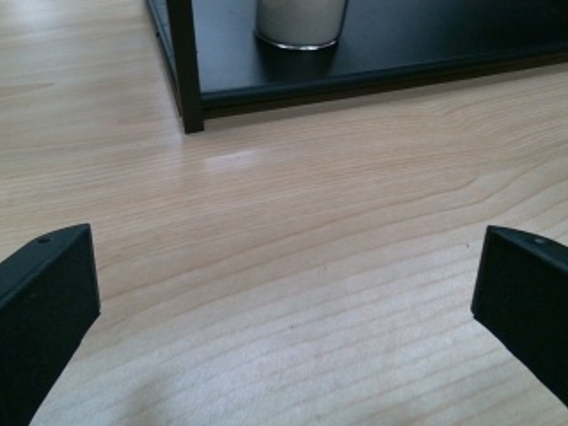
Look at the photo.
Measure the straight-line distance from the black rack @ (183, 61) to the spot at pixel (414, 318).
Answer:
Approximately 137 mm.
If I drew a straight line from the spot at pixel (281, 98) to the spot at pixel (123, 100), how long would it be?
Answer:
Approximately 89 mm.
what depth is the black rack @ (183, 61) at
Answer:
Approximately 163 mm.
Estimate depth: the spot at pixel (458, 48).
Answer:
Approximately 247 mm.
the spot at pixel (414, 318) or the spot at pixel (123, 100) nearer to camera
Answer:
The spot at pixel (414, 318).
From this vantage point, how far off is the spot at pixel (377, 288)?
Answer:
Approximately 138 mm.
